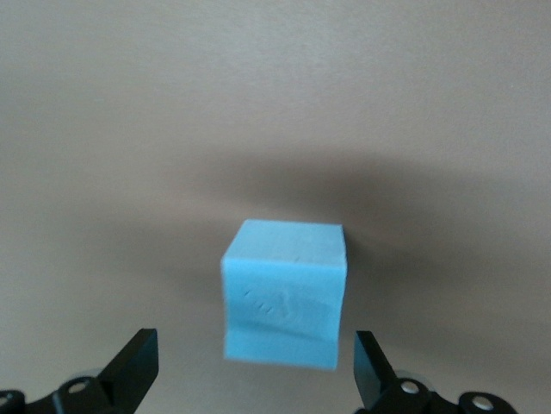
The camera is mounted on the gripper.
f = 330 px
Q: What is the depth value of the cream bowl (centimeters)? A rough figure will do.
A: not visible
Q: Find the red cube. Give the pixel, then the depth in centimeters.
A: can't see any red cube
